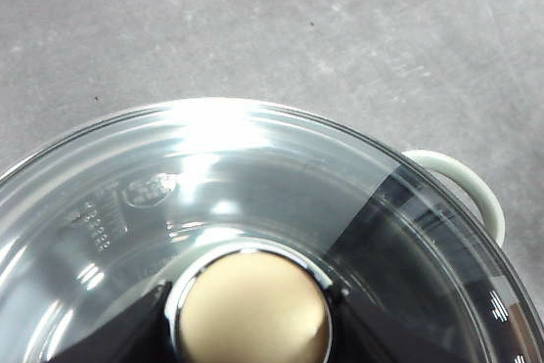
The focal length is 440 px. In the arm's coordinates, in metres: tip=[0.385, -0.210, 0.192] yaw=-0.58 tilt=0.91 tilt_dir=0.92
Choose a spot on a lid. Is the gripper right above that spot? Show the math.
Lid: pixel (78, 215)
Where the gripper would land: (250, 294)
Gap right in the image ≈ -0.075 m
Gap up in the image ≈ 0.057 m
Image right, in the arm's axes = (cos(yaw), sin(yaw)) = (cos(-0.58), sin(-0.58)) = (0.836, -0.548)
Image up, in the arm's axes = (-sin(yaw), cos(yaw)) = (0.548, 0.836)
Move = gap right · image right + gap up · image up = -0.075 · (0.836, -0.548) + 0.057 · (0.548, 0.836) = (-0.031, 0.089) m
New position = tip + move = (0.385, -0.210) + (-0.031, 0.089) = (0.354, -0.121) m
Length of the move = √((-0.031)² + 0.089²) = 0.094 m
Lined up (within 0.02 m)? 0.094 ≥ 0.02, so no
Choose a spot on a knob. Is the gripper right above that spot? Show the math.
Knob: pixel (252, 327)
Where the gripper would land: (250, 294)
Gap right in the image ≈ -0.001 m
Gap up in the image ≈ -0.015 m
Image right, in the arm's axes = (cos(yaw), sin(yaw)) = (cos(-0.58), sin(-0.58)) = (0.836, -0.548)
Image up, in the arm's axes = (-sin(yaw), cos(yaw)) = (0.548, 0.836)
Move = gap right · image right + gap up · image up = -0.001 · (0.836, -0.548) + (-0.015) · (0.548, 0.836) = (-0.009, -0.012) m
New position = tip + move = (0.385, -0.210) + (-0.009, -0.012) = (0.376, -0.222) m
Length of the move = √((-0.009)² + (-0.012)²) = 0.015 m
Lined up (within 0.02 m)? 0.015 < 0.02, so yes
